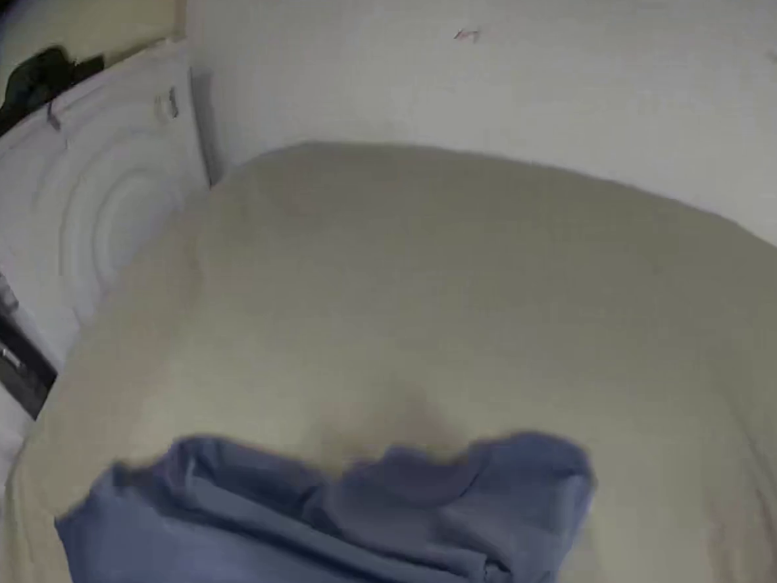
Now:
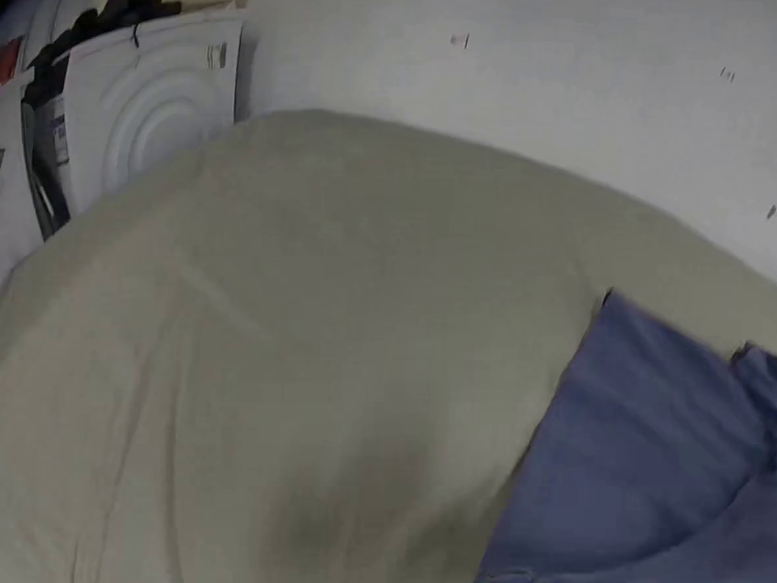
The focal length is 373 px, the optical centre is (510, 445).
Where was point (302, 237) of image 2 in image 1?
[428, 441]
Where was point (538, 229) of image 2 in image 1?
[656, 325]
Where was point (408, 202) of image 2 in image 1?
[515, 323]
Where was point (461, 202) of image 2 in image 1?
[567, 302]
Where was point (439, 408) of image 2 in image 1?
out of view
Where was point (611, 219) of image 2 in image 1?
[692, 263]
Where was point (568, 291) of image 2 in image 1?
[722, 432]
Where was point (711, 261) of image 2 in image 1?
out of view
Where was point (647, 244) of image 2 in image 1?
[734, 292]
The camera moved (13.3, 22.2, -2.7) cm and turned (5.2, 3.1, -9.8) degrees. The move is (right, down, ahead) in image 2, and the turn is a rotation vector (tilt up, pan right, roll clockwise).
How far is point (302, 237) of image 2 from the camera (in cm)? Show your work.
Same point in image 1: (428, 441)
Lens distortion: too large to triangulate
Estimated depth ≈ 30.3 cm
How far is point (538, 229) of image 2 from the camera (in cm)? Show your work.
Same point in image 1: (656, 325)
Lens distortion: too large to triangulate
Estimated depth ≈ 45.7 cm
